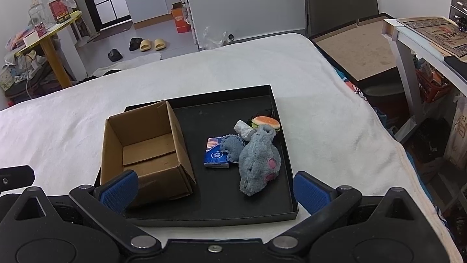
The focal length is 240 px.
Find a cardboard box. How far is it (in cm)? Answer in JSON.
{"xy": [144, 141], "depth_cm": 50.5}
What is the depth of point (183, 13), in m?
1.936
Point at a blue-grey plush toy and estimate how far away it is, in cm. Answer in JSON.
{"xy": [259, 158], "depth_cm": 35.4}
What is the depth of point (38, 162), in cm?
53.1
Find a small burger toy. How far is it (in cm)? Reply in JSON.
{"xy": [259, 120], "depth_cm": 43.3}
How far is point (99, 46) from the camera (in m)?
2.302
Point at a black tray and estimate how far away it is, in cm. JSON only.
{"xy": [216, 202], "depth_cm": 37.2}
